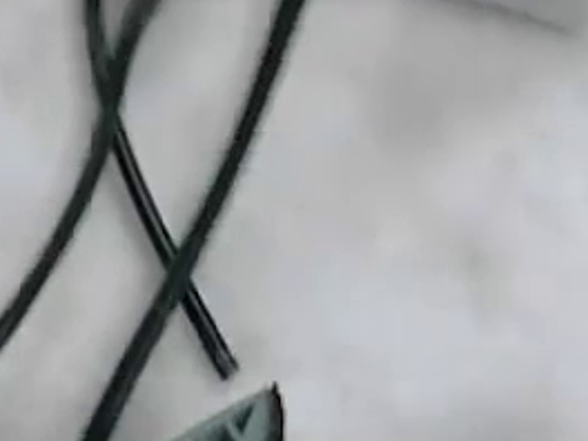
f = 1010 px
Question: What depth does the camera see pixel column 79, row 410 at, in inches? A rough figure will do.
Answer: The estimated depth of pixel column 79, row 410 from the camera is 6 in.

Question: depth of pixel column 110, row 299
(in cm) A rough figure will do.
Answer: The camera is separated from pixel column 110, row 299 by 14 cm.

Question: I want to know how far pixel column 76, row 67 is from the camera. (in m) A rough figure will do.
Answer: Pixel column 76, row 67 has a depth from the camera of 0.16 m.

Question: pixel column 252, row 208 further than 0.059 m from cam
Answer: yes

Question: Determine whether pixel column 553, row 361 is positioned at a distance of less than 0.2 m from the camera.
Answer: yes

